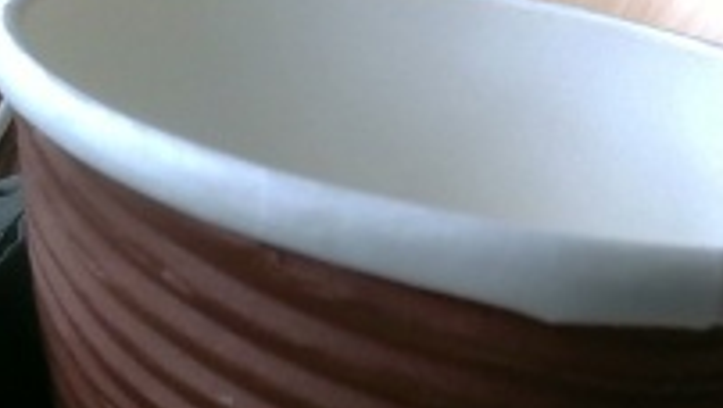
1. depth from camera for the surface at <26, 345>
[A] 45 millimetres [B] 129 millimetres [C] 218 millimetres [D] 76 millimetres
[D]
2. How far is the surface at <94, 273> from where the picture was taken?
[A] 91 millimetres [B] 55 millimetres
[B]
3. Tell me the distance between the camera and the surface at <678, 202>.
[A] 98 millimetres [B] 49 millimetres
[A]
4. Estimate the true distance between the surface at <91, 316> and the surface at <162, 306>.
9 millimetres
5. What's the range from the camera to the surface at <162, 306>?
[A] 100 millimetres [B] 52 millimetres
[B]
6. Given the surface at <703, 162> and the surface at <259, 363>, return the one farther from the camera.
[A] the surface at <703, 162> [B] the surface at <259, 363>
[A]
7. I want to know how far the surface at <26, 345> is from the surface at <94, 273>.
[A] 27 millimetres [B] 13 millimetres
[A]
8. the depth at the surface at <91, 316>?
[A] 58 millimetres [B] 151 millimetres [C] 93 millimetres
[A]
